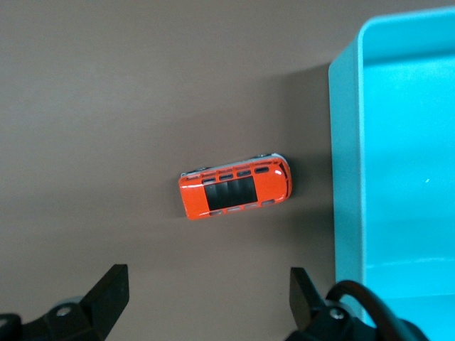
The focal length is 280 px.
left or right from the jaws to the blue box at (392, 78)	right
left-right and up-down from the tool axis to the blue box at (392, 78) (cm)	19.4 right; 14.6 up
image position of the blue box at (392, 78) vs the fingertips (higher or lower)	higher
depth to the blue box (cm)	30.3
